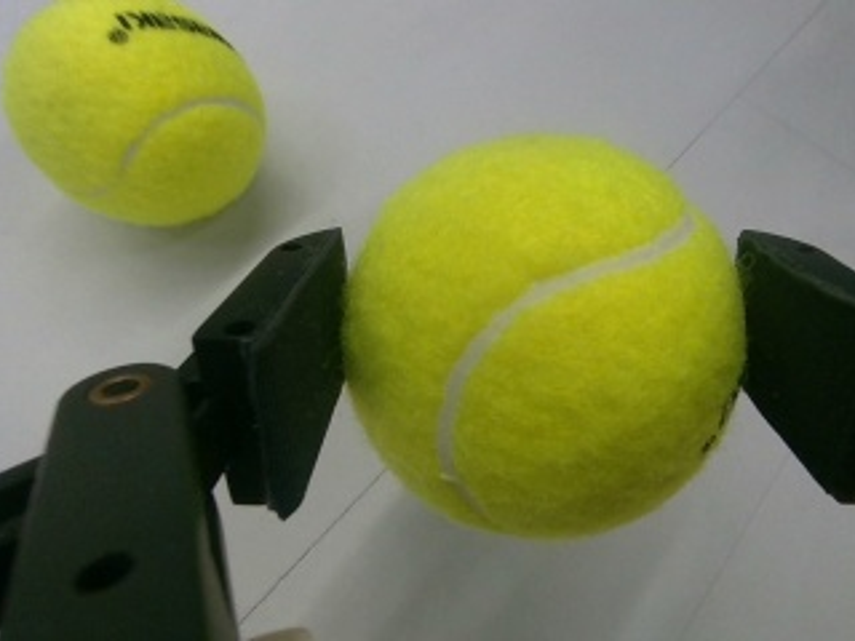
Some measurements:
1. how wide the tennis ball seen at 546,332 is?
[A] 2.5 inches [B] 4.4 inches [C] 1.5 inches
A
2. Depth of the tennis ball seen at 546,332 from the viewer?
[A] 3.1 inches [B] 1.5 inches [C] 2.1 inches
A
